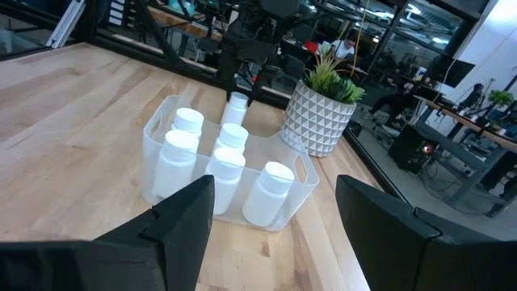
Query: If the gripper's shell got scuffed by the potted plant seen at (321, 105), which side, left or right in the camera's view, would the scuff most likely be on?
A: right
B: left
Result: A
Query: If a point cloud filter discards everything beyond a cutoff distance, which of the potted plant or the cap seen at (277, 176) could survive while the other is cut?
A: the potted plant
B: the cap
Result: B
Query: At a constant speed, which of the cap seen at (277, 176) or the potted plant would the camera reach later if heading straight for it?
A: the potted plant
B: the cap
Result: A
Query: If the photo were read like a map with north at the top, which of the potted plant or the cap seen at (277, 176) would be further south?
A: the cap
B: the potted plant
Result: A
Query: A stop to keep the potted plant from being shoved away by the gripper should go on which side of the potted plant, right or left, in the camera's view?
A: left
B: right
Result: B
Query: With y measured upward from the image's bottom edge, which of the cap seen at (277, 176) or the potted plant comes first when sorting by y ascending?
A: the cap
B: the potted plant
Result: A
